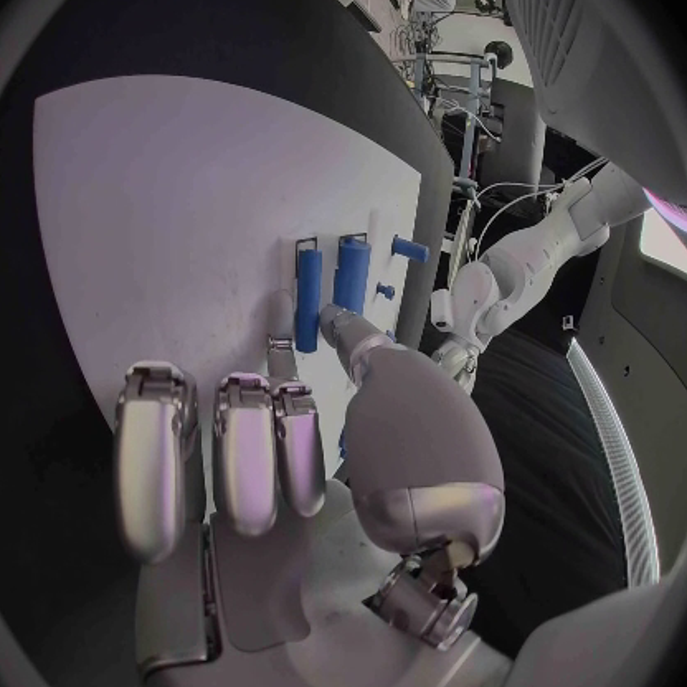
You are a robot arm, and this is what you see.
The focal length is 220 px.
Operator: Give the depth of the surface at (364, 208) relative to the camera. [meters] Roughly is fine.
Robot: It's roughly 0.19 meters from the lens.
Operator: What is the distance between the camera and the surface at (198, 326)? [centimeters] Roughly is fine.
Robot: 9 centimeters.
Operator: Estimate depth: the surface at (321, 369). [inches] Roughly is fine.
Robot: I'd say 8 inches.
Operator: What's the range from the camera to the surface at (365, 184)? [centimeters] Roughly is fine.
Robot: The depth is 18 centimeters.
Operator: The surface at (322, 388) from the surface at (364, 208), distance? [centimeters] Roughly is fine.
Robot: It's about 14 centimeters.
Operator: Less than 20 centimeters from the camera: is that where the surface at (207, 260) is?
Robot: Yes
